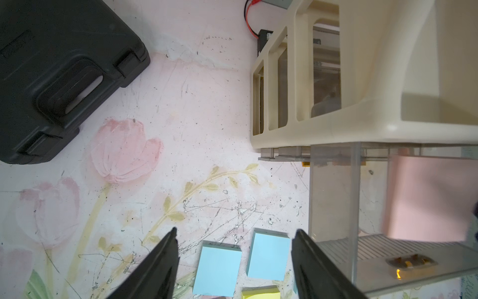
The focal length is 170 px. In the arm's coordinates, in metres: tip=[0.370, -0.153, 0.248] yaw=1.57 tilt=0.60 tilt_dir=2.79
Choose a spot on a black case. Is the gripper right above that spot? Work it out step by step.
Black case: pixel (67, 41)
Spot straight below the gripper: (208, 186)
Offset right in the picture: about -0.194 m
Offset up in the picture: about 0.194 m
Picture right, in the arm's axes = (cos(yaw), sin(yaw)) = (cos(1.57), sin(1.57)) = (0.001, 1.000)
Picture up, in the arm's axes = (-sin(yaw), cos(yaw)) = (-1.000, 0.001)
Move = offset right * picture right + offset up * picture up = -0.194 * (0.001, 1.000) + 0.194 * (-1.000, 0.001) = (-0.194, -0.194) m
New position = tip + move = (0.370, -0.153) + (-0.194, -0.194) = (0.176, -0.347) m
Length of the move = sqrt((-0.194)^2 + (-0.194)^2) = 0.274 m
Lined up (within 0.02 m)? 0.274 >= 0.02, so no
